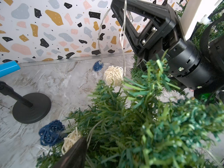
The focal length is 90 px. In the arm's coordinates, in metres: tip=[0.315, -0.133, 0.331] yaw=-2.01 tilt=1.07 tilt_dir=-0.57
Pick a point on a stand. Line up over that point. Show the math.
Stand: at (31, 107)
Going straight down, the gripper lands at: (102, 150)
Error right in the image ≈ -0.274 m
Error up in the image ≈ 0.123 m
Image right, in the arm's axes = (cos(yaw), sin(yaw)) = (cos(-2.01), sin(-2.01)) = (-0.425, -0.905)
Image up, in the arm's axes = (-sin(yaw), cos(yaw)) = (0.905, -0.425)
Move = error right * image right + error up * image up = -0.274 * (-0.425, -0.905) + 0.123 * (0.905, -0.425) = (0.228, 0.196) m
Goal = tip + move = (0.315, -0.133) + (0.228, 0.196) = (0.543, 0.063) m
Length of the move = sqrt(0.228^2 + 0.196^2) = 0.301 m
Already lined up (within 0.02 m)? 0.301 >= 0.02, so no
